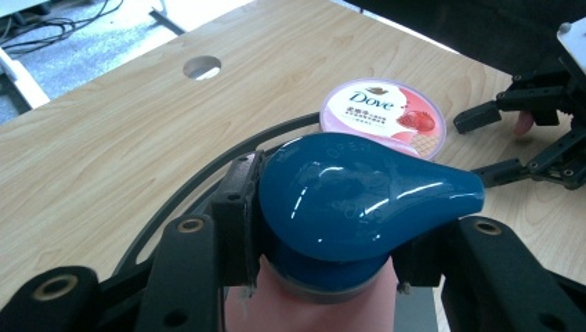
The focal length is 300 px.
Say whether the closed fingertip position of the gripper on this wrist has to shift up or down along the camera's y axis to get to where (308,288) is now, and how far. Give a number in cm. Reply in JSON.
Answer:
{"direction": "down", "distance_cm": 2.5}

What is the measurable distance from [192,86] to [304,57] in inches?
5.87

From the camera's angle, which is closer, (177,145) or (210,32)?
(177,145)

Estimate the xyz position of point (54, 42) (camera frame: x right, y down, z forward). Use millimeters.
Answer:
(-1195, -621, 1490)

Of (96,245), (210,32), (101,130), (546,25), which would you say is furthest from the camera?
(546,25)

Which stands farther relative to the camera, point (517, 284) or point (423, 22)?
point (423, 22)

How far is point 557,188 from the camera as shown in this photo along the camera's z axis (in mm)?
279

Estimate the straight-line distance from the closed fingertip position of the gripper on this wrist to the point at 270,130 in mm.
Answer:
163

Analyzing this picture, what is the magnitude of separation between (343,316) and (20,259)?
0.286 metres

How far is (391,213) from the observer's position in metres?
0.071

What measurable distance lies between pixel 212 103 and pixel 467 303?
329 millimetres

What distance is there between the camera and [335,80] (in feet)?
1.214

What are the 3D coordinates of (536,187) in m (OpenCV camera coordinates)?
(0.228, 0.020, 0.279)

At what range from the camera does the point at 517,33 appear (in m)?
1.010

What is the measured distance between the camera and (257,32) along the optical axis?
43.3cm

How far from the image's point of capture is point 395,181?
7.4 centimetres

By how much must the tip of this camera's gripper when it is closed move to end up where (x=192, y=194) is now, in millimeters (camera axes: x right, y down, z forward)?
(-99, 18, 154)

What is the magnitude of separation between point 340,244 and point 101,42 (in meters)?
1.835

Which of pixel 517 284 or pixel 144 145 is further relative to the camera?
pixel 144 145

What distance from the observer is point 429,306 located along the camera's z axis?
8.59 inches

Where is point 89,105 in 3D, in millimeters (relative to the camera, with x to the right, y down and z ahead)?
(-238, -71, 348)

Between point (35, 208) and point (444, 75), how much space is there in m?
0.462

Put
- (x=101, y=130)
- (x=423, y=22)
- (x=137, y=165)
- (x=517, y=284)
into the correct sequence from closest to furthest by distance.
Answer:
1. (x=517, y=284)
2. (x=137, y=165)
3. (x=101, y=130)
4. (x=423, y=22)

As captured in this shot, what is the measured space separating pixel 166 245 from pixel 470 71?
430mm

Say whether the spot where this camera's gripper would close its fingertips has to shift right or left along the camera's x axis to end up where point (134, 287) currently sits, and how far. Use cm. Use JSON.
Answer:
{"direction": "left", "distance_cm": 4.5}

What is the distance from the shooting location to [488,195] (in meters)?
0.274

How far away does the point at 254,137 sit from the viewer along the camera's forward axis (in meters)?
0.265
